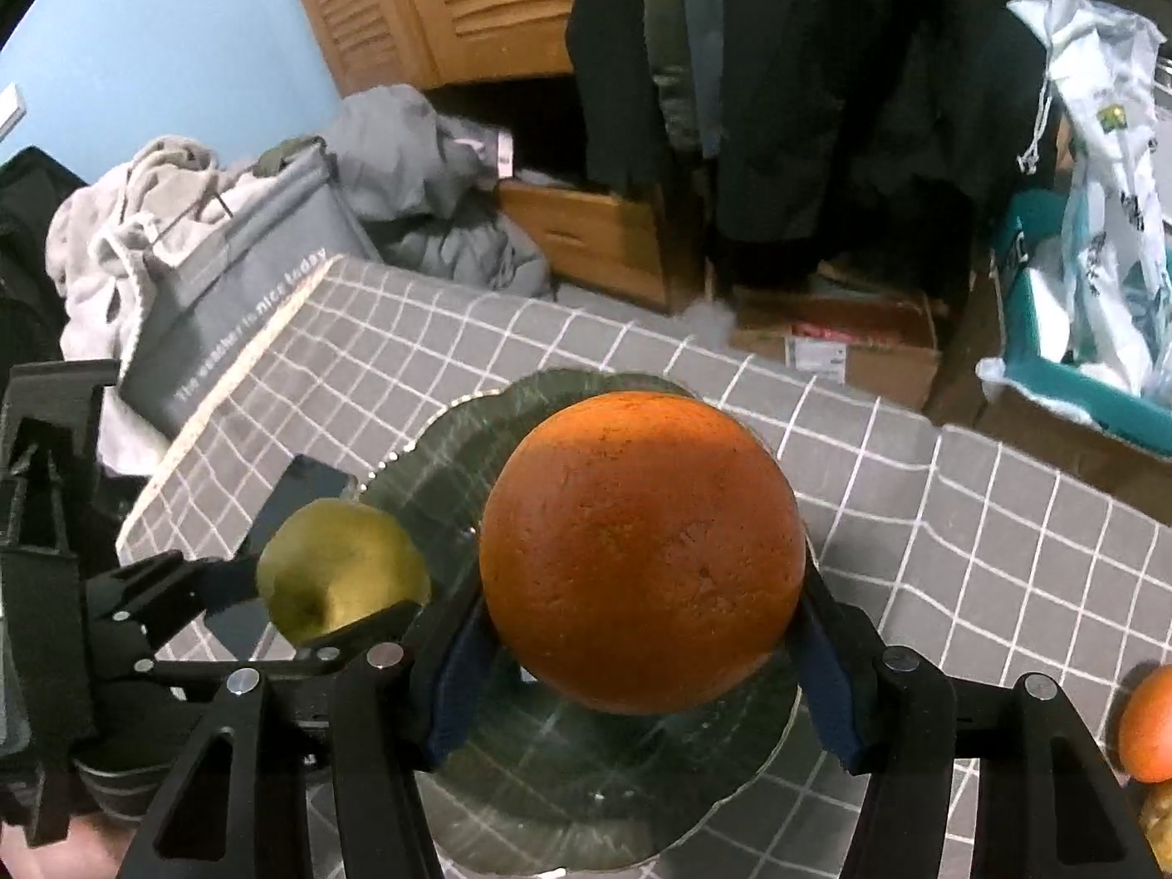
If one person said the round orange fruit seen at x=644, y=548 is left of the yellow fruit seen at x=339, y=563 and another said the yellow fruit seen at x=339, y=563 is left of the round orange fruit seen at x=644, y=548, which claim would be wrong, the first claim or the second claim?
the first claim
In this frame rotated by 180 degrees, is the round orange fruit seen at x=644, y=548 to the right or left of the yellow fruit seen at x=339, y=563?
left
